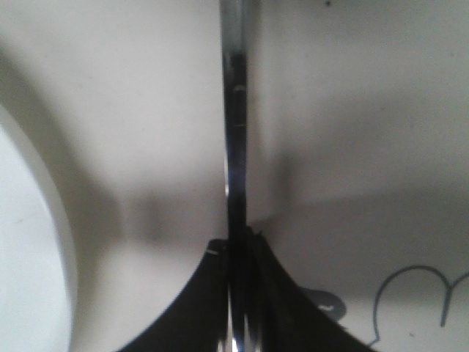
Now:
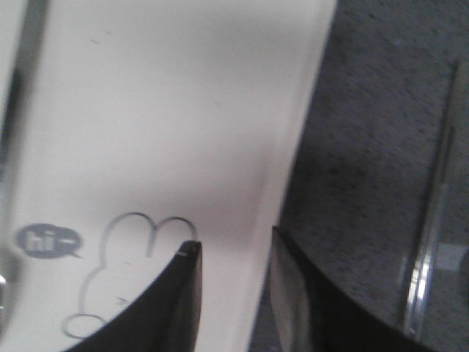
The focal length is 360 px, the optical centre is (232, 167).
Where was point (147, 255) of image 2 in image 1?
[442, 324]
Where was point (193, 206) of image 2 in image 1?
out of view
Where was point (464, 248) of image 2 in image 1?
out of view
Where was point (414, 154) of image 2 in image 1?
out of view
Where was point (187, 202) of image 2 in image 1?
out of view
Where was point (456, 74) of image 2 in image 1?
out of view
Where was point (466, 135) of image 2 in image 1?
out of view
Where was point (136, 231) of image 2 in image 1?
[424, 291]
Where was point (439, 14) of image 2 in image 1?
out of view
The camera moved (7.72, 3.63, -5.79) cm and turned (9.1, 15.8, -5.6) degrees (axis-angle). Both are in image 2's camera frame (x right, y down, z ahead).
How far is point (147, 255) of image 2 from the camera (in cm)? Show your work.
Same point in image 1: (442, 324)
Lens distortion: small
Without the rotation = (442, 324) rotated by (-9.1, -15.8, 5.6) degrees = (319, 391)
Disparity in x = 319 − 147 = 172 px
Pixels from centre = 319 − 232 = 87 px
Depth = (focal length × move right − pixels from centre × move ahead) / disparity = (360 × 7.72 − 87 × (-5.79)) / 172 = (2779.2 − (-503.73)) / 172 = 3282.93 / 172 = 19.1 cm
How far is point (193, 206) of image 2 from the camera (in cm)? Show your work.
Same point in image 1: out of view, so can't triangulate
Depth ≈ 19.6 cm
